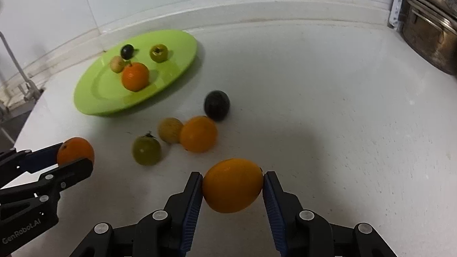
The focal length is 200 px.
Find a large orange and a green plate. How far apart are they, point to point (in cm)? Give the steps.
Large orange: at (232, 183), depth ~ 10.6 cm
Green plate: at (99, 93), depth ~ 26.0 cm
Offset across the image ~ 21.9 cm
Depth offset = 26.0 - 10.6 = 15.4 cm
Total distance = sqrt(offset across the image**2 + depth offset**2) = sqrt(21.9**2 + 15.4**2) = 26.8 cm
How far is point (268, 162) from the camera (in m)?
0.173
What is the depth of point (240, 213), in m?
0.146
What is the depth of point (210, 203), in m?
0.110
